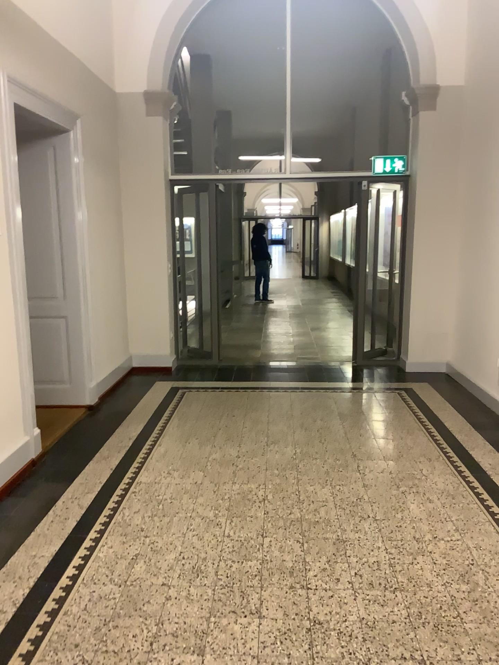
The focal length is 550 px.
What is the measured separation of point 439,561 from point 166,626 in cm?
128

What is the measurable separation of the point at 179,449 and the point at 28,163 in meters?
2.47

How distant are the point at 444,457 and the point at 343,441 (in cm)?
71

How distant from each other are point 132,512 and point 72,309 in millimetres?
2202

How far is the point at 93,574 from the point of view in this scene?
98.8 inches

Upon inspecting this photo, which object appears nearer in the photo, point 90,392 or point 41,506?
point 41,506

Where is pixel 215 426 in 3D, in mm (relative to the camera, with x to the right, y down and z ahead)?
(-261, 806, 4422)

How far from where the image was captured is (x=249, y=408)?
4871 millimetres

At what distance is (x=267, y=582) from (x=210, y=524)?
0.57 metres

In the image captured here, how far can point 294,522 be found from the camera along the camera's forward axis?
294cm

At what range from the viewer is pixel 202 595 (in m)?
2.36

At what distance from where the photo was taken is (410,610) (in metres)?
2.26

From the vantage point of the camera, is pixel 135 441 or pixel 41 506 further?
pixel 135 441

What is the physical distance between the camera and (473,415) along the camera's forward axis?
175 inches

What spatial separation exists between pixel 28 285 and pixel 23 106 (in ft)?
5.24

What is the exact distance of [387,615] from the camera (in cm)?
223

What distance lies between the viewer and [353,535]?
281cm

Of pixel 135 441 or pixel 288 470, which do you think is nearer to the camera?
pixel 288 470

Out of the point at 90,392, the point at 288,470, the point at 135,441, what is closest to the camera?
the point at 288,470

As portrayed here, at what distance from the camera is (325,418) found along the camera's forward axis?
4578 mm

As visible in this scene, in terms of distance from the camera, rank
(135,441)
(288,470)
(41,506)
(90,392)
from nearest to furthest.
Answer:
(41,506), (288,470), (135,441), (90,392)

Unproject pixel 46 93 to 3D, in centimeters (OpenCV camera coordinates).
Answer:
(-147, -169, 405)

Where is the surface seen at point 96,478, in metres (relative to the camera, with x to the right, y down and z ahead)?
(-0.96, 0.96, 3.49)
